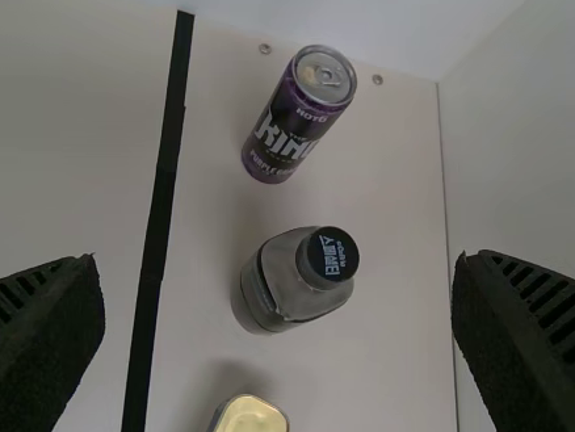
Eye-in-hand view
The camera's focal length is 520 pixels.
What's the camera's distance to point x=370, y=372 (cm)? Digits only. 49.3
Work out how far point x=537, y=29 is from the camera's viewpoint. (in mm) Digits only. 495
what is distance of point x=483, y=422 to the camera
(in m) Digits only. 0.478
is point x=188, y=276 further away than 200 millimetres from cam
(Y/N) Y.
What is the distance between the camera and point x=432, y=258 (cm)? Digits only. 56.2
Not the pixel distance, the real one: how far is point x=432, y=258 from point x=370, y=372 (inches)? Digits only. 5.9
